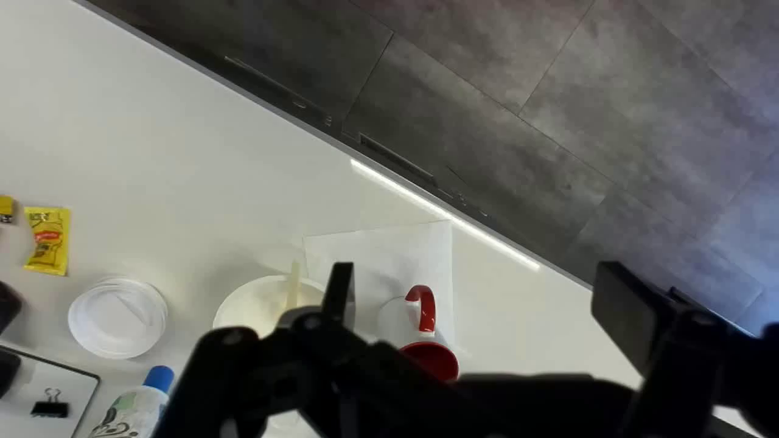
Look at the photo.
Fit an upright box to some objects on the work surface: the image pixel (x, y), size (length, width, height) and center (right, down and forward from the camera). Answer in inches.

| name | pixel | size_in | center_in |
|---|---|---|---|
| white plastic lid | [118, 317] | [4.1, 3.7, 0.8] | [-12.0, 4.5, 20.3] |

